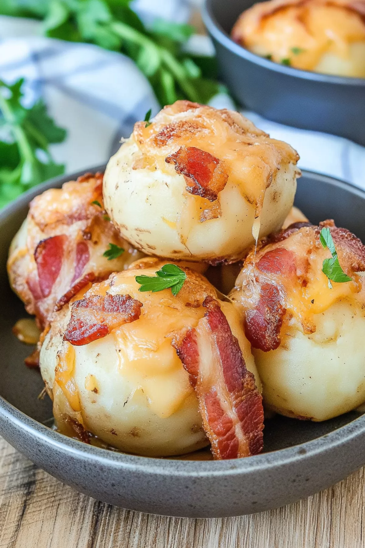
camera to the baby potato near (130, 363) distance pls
Its depth is about 9.9 inches.
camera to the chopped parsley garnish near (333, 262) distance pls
Its depth is about 10.4 inches.
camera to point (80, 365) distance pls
Its depth is about 10.2 inches.
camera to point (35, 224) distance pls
Its depth is about 12.5 inches.
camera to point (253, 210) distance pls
Its depth is about 10.7 inches.
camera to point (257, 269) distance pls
Its depth is about 10.7 inches.
